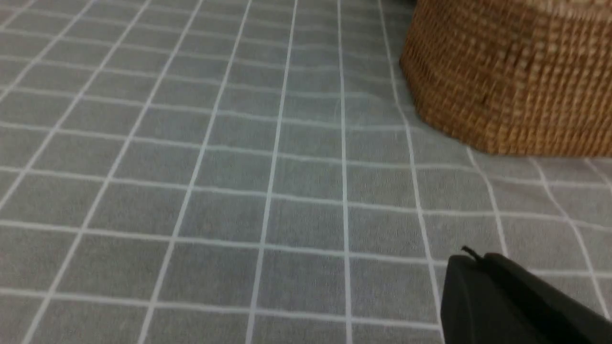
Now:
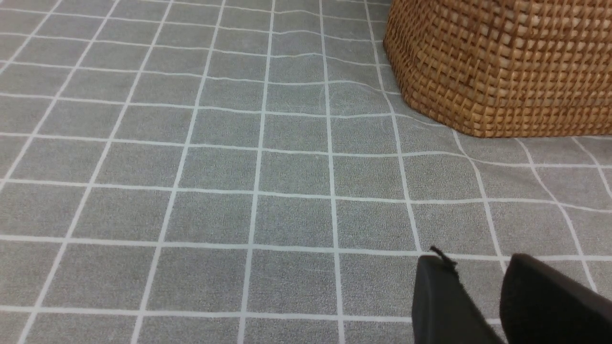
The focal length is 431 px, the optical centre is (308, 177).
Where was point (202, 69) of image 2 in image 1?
[222, 77]
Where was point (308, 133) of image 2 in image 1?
[322, 141]
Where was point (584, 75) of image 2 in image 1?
[599, 101]
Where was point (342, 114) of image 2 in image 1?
[357, 125]
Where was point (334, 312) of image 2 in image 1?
[343, 314]
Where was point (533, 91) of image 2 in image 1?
[548, 114]
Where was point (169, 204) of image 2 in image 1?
[184, 201]
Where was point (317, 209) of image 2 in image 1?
[329, 213]
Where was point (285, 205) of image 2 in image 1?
[298, 208]
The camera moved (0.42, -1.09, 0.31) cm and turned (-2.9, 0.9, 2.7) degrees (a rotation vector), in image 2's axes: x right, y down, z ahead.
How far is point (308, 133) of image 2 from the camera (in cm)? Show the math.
Match in image 1: (322, 141)
Lens distortion: small
Corrected for the turn = (322, 141) rotated by (2.9, -0.9, -2.7) degrees = (313, 118)
Shift in y = 118 - 133 = -15 px
Pixels from centre = 118 - 177 = -59 px
Depth = (focal length × move down - pixels from centre × move ahead) / shift = (431 × (-1.09) - (-59) × 0.31) / (-15) = (-469.79 - (-18.29)) / (-15) = -451.5 / (-15) = 30.1 cm
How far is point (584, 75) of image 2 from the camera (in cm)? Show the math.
Match in image 1: (599, 101)
Lens distortion: small
Corrected for the turn = (599, 101) rotated by (2.9, -0.9, -2.7) degrees = (588, 66)
Shift in y = 66 - 75 = -9 px, too small to triangulate
Depth ≈ 29.4 cm
